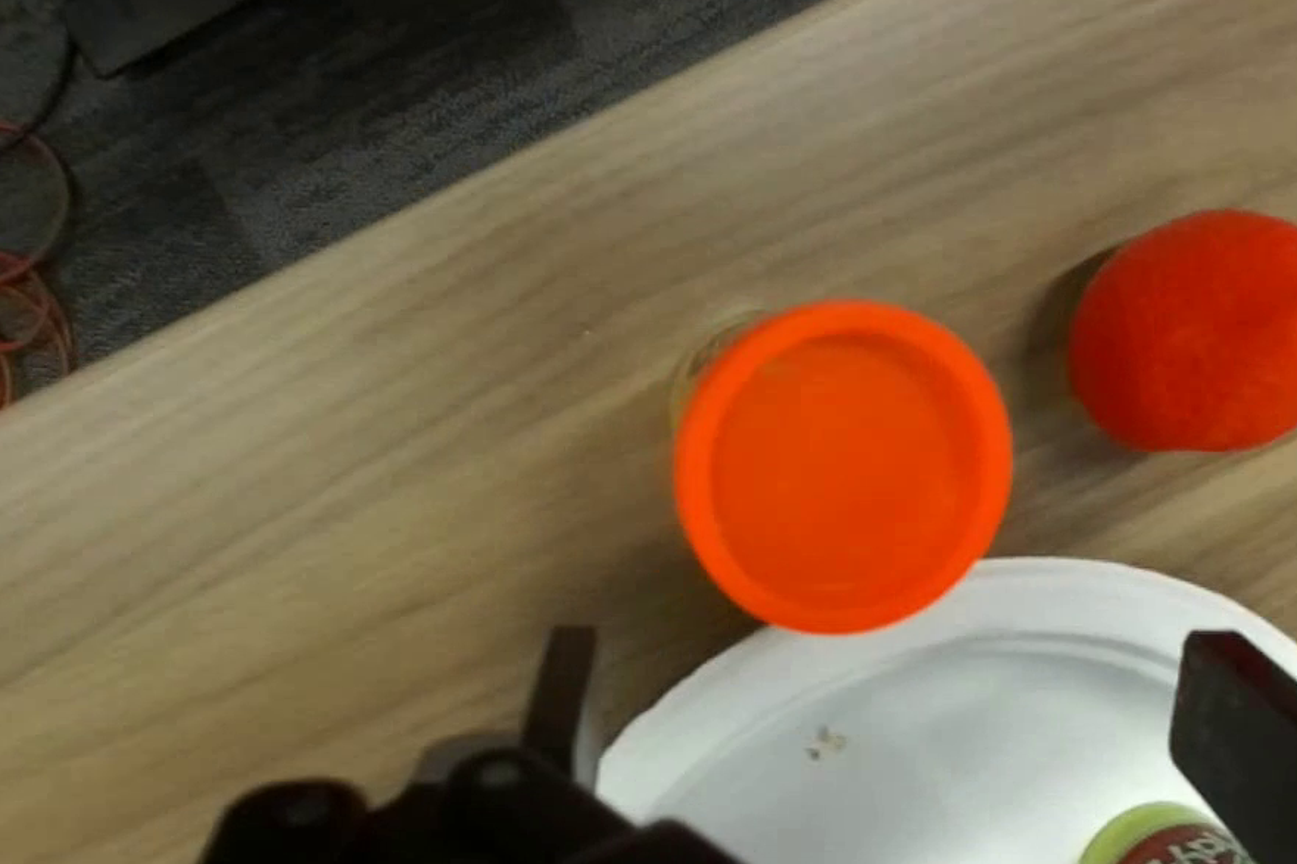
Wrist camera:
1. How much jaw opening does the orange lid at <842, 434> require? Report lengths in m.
0.051
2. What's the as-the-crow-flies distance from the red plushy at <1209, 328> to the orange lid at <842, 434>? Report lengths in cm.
6.7
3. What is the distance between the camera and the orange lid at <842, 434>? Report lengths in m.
0.161
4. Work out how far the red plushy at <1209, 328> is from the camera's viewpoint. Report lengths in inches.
7.0
